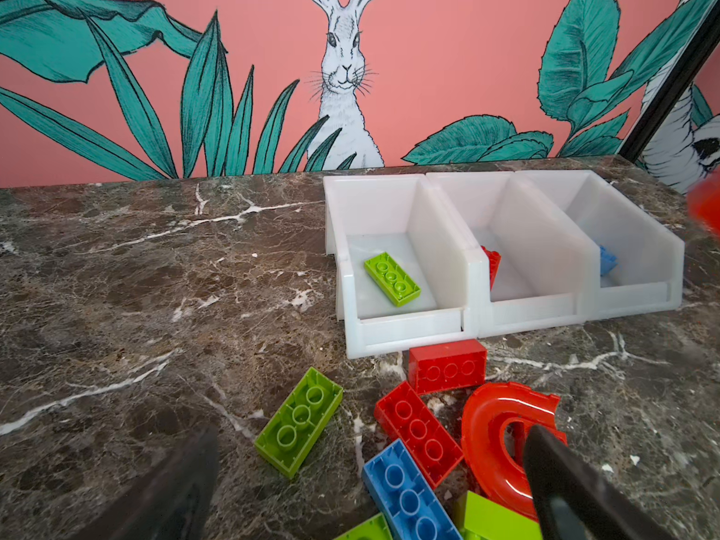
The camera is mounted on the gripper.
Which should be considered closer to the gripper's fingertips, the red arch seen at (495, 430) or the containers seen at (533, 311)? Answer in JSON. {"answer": "red arch"}
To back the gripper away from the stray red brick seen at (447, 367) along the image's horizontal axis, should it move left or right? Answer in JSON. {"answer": "left"}
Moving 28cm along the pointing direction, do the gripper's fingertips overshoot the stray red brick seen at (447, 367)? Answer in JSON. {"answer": true}
